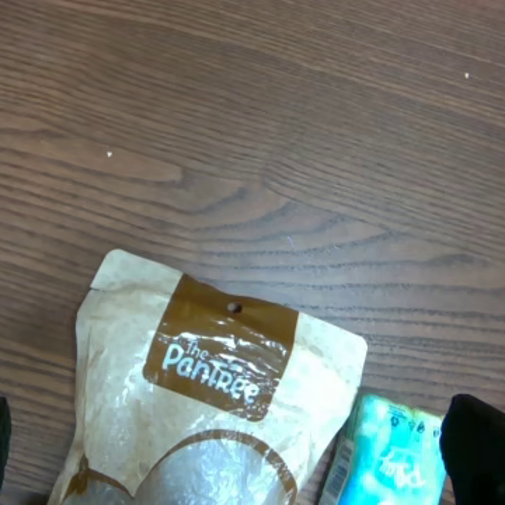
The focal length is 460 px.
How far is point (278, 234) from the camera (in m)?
0.272
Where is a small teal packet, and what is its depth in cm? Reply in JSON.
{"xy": [386, 472], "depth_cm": 22.9}
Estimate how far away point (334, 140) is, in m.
0.285
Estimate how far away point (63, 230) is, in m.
0.260
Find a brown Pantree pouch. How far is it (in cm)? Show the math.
Location: (218, 376)
Edge pixels: (76, 376), (347, 417)
Apparent size = sqrt((347 - 76)**2 + (417 - 376)**2) = 274 px
Actual size ~ 14.2 cm
Depth = focal length * actual size / apparent size = 460 * 14.2 / 274 = 23.8 cm
